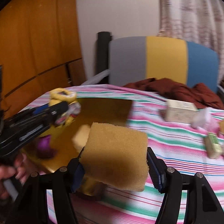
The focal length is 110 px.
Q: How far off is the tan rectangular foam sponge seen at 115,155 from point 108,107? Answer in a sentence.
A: The direct distance between point 108,107 and the tan rectangular foam sponge seen at 115,155 works out to 0.286 m.
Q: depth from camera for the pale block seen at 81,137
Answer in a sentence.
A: The camera is separated from the pale block seen at 81,137 by 0.211 m.
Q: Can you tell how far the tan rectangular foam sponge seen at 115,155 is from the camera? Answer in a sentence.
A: The tan rectangular foam sponge seen at 115,155 has a depth from the camera of 0.088 m.
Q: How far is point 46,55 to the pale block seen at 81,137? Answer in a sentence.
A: From point 46,55 to the pale block seen at 81,137 it is 1.043 m.
